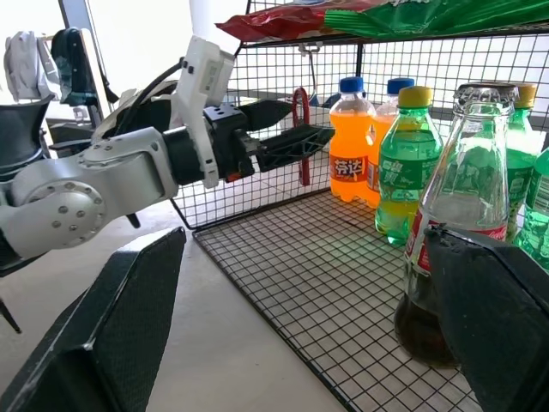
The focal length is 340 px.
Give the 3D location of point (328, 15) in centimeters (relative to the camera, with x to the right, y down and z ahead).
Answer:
(3.6, -12.1, 21.4)

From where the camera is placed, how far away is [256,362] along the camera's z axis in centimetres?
24.4

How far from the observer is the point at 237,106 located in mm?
305

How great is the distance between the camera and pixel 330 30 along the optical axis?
24.1cm

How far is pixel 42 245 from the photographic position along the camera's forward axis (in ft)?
0.756

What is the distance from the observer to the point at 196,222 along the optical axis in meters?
0.432

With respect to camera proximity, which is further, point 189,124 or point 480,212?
point 189,124

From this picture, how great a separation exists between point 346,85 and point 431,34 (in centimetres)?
24.5

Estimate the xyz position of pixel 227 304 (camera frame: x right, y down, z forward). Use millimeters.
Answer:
(-39, 88, 300)

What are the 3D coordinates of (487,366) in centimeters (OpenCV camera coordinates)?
(4.5, 3.4, 7.0)

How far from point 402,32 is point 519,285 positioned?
0.161m

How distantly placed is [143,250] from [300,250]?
0.301 m

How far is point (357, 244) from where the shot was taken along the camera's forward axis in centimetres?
37.2

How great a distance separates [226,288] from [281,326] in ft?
0.240

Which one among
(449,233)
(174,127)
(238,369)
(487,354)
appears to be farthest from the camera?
(174,127)

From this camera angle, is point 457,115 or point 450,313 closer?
point 450,313

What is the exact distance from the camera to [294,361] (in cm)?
24.2

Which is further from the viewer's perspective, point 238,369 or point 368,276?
point 368,276

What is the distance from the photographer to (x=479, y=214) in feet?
0.627

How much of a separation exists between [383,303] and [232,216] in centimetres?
22.3

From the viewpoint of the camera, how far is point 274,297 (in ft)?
0.994

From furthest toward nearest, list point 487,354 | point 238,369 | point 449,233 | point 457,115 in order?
point 238,369, point 457,115, point 449,233, point 487,354
